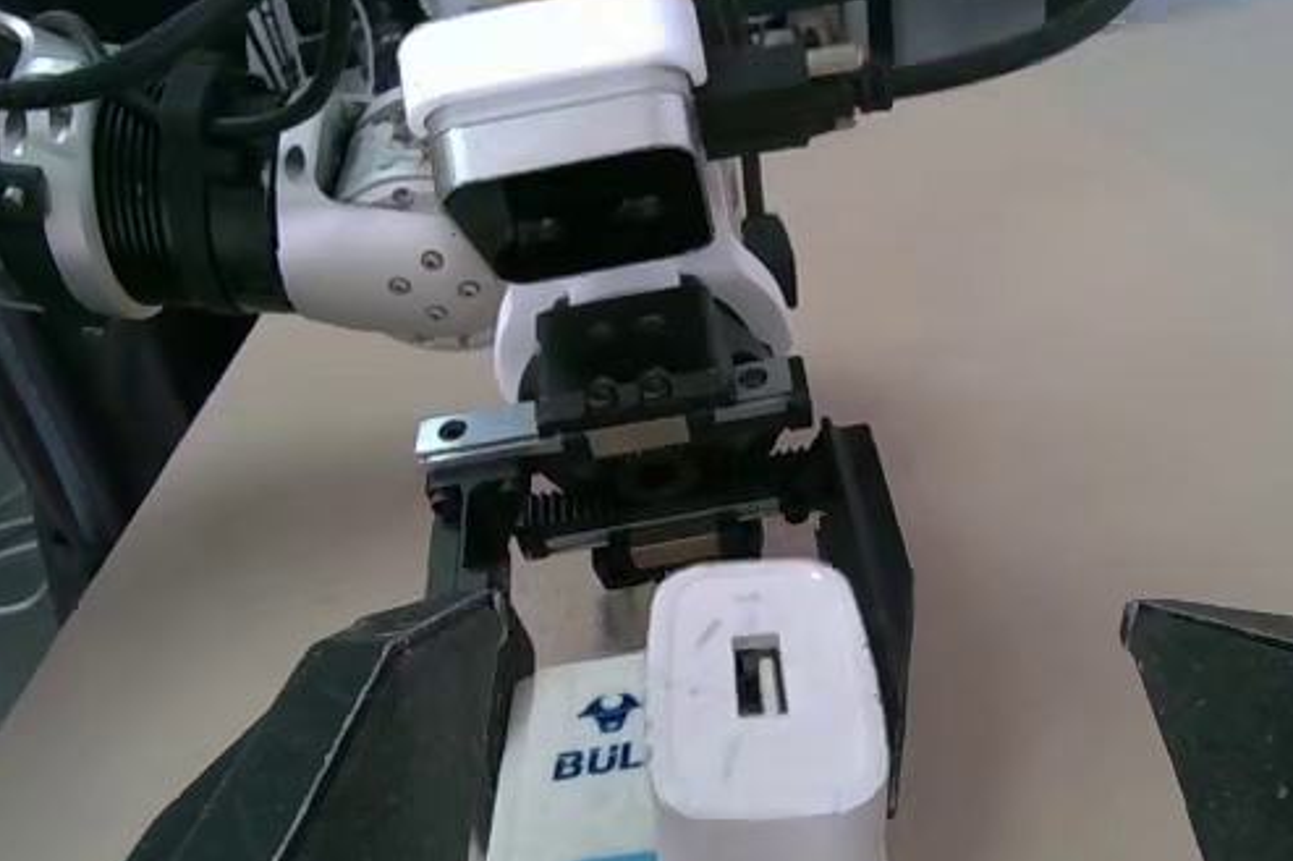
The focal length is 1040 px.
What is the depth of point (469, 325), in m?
0.288
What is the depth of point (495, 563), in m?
0.211
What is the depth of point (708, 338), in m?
0.197
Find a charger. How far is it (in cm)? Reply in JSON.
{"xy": [755, 825], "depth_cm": 11.3}
